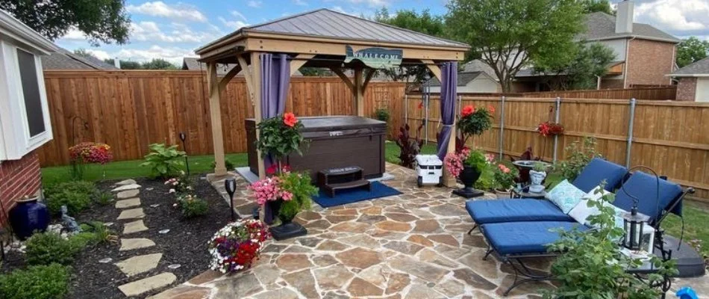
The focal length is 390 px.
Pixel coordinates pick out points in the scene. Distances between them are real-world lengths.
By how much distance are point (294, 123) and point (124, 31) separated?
9590mm

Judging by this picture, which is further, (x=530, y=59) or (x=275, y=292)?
(x=530, y=59)

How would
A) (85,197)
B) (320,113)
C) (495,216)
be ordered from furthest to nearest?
(320,113)
(85,197)
(495,216)

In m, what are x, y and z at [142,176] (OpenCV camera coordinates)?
(-3.98, 0.50, 7.30)

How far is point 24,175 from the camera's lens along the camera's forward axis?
15.7 feet

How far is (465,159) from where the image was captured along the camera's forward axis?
554cm

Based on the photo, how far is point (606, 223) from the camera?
2.44 m

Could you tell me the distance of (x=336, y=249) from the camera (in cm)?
382

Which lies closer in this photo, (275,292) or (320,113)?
(275,292)

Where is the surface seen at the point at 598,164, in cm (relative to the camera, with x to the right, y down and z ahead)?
(247, 15, 393)

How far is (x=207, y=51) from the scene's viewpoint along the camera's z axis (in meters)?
5.85

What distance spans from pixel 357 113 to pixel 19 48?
530 centimetres

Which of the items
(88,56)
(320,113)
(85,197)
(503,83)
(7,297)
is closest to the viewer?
(7,297)

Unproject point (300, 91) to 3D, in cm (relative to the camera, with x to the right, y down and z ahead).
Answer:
(-140, -149, 1005)

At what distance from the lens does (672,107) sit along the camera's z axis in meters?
5.97

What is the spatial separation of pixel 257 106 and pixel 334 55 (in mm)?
1306

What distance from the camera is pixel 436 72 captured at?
5992 millimetres

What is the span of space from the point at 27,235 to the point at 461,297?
4.36m

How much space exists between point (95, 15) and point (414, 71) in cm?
1302

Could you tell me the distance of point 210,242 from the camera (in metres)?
3.58

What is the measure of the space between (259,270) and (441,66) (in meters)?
4.10

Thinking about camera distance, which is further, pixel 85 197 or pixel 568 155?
pixel 568 155

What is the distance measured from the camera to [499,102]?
8914mm
